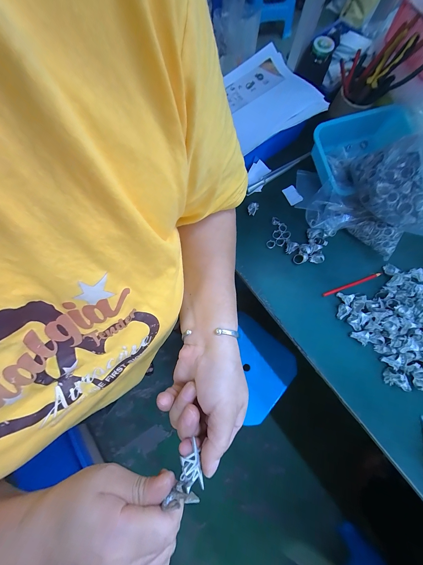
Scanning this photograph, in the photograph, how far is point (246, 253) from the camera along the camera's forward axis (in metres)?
0.570

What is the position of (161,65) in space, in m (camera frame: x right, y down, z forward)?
(-0.022, -0.095, 0.094)

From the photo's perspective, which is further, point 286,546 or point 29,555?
point 286,546

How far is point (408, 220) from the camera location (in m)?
0.448

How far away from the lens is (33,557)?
0.149m

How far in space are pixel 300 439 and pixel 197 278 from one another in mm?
1230

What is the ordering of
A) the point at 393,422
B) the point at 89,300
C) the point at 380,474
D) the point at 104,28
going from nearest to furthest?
the point at 104,28 → the point at 89,300 → the point at 393,422 → the point at 380,474

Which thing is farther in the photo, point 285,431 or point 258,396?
point 285,431

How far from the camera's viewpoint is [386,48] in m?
0.461

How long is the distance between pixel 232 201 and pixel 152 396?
1.177 m

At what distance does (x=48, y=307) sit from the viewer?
126mm

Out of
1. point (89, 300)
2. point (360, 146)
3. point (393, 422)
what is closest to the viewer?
point (89, 300)

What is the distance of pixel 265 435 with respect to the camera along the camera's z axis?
3.493 ft

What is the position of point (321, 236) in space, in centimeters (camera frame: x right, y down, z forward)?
(28.2, -11.9, 55.5)

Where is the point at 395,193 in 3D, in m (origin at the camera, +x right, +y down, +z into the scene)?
(0.387, -0.188, 0.456)

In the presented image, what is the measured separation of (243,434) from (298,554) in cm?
51.0

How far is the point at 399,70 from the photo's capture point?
1.587 ft

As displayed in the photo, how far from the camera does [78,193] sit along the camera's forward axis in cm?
9.5

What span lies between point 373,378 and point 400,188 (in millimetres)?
428

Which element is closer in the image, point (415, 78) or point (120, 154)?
point (120, 154)

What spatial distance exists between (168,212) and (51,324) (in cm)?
10.1

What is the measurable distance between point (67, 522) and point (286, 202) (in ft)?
2.228

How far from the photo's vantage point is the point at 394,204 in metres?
0.460
